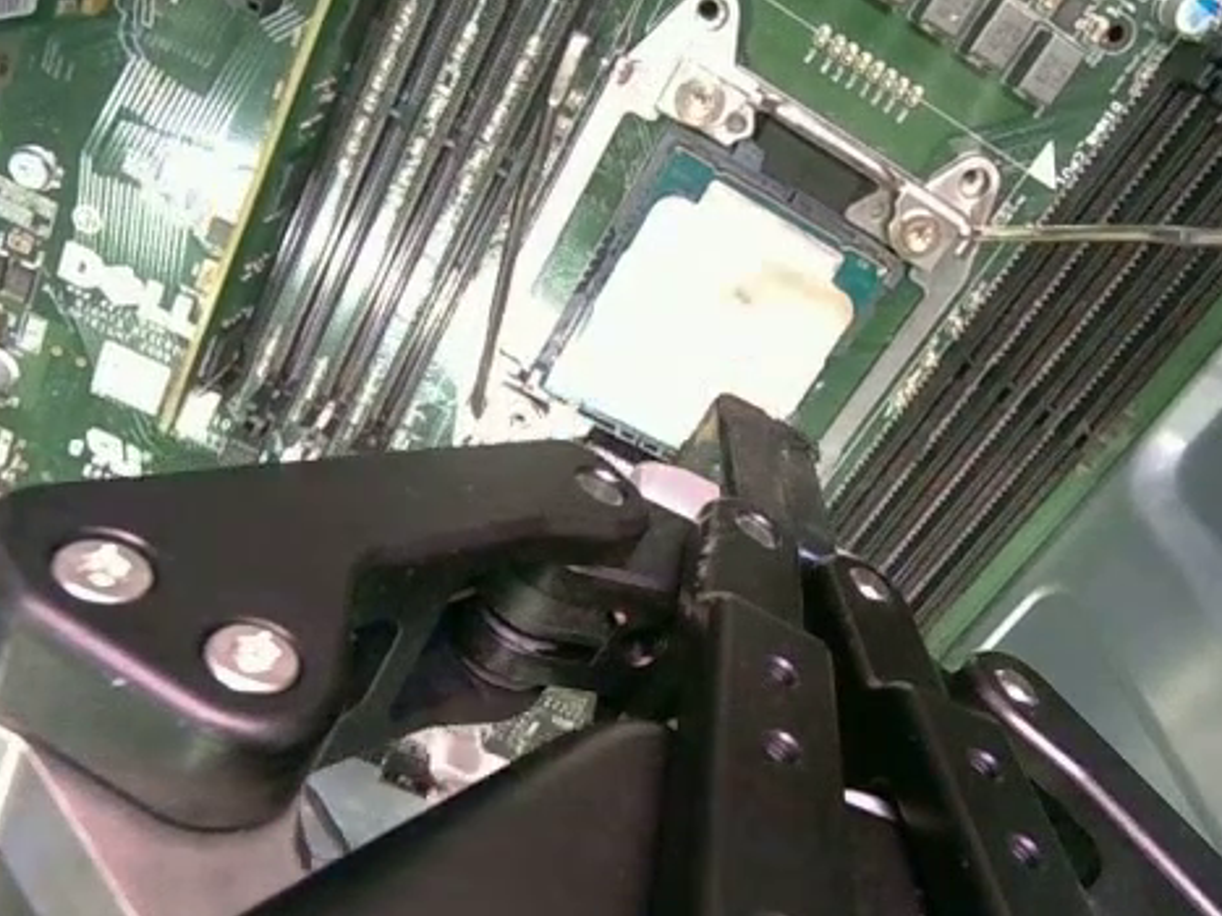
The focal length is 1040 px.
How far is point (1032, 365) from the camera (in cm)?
20.8
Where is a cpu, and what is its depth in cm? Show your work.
Pixel: (720, 299)
Edge pixels: (648, 432), (780, 218)
Apparent size = √((780 − 648)² + (432 − 218)²) = 251 px
Physical size ≈ 4.9 cm
Depth = focal length × physical size / apparent size = 1040 × 4.9 / 251 = 20.3 cm
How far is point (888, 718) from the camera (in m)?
0.101
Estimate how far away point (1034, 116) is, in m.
0.187
